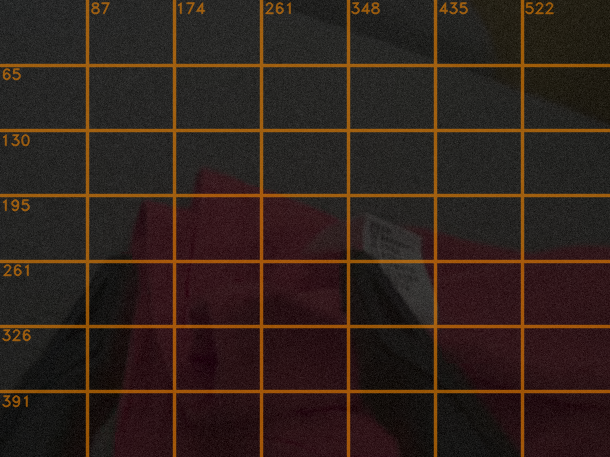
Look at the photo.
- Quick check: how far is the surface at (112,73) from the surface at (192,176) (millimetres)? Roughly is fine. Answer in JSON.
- {"result_mm": 69}
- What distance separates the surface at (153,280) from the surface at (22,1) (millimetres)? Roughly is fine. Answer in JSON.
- {"result_mm": 182}
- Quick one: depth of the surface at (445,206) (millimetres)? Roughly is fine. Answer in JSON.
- {"result_mm": 278}
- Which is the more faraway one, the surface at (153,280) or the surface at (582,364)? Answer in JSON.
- {"result": "surface at (582,364)"}
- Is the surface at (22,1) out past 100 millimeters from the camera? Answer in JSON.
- {"result": true}
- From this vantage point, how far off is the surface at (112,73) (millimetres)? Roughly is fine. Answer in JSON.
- {"result_mm": 232}
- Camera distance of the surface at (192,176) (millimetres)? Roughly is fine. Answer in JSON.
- {"result_mm": 211}
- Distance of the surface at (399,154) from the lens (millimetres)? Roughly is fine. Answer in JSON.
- {"result_mm": 292}
